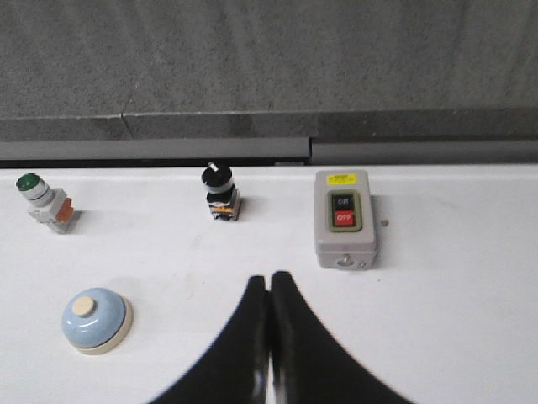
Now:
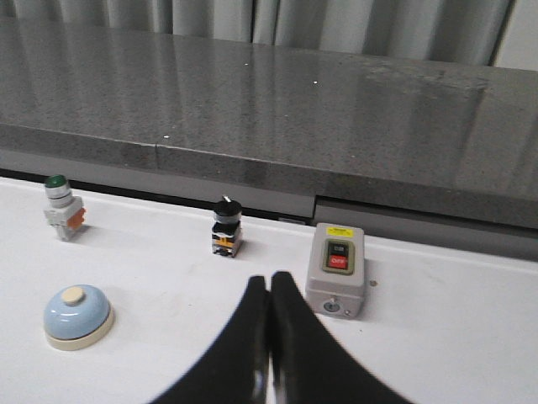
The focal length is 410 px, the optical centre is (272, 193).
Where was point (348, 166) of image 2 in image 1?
[339, 100]
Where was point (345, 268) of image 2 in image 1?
[353, 224]
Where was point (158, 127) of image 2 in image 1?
[119, 89]
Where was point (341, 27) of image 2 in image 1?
out of view
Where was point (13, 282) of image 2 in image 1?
[21, 292]
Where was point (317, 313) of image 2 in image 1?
[331, 269]
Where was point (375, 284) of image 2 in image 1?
[386, 223]
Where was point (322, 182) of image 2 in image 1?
[314, 123]
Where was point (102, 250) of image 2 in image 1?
[100, 238]
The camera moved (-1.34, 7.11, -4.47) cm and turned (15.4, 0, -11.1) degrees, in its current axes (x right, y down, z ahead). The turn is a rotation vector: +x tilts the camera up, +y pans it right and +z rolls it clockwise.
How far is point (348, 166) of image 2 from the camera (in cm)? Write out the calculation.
Same point in image 1: (339, 100)
Lens distortion: small
Without the rotation = (339, 100) rotated by (-15.4, 0, 11.1) degrees = (343, 225)
Shift in y = 225 - 166 = 59 px
Pixels from centre = 225 - 193 = 32 px
Depth = (focal length · move down - pixels from centre · move ahead) / shift = (410 · 7.11 - 32 · (-4.47)) / 59 = (2915.1 - (-143.04)) / 59 = 3058.14 / 59 = 51.8 cm
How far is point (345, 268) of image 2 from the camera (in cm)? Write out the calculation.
Same point in image 1: (353, 224)
Lens distortion: small
Without the rotation = (353, 224) rotated by (-15.4, 0, 11.1) degrees = (339, 356)
Shift in y = 356 - 268 = 88 px
Pixels from centre = 356 - 193 = 163 px
Depth = (focal length · move down - pixels from centre · move ahead) / shift = (410 · 7.11 - 163 · (-4.47)) / 88 = (2915.1 - (-728.61)) / 88 = 3643.71 / 88 = 41.4 cm
